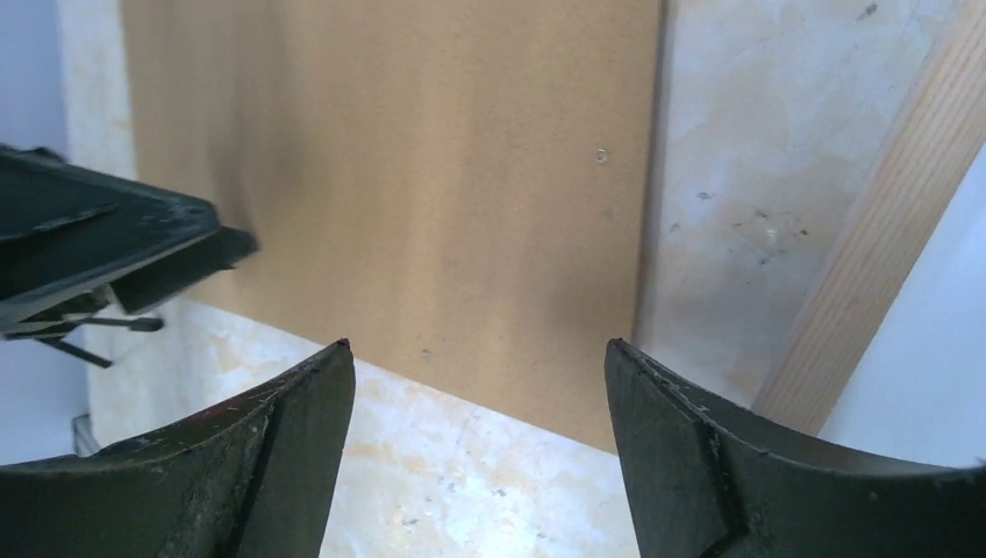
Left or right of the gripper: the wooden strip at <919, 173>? right
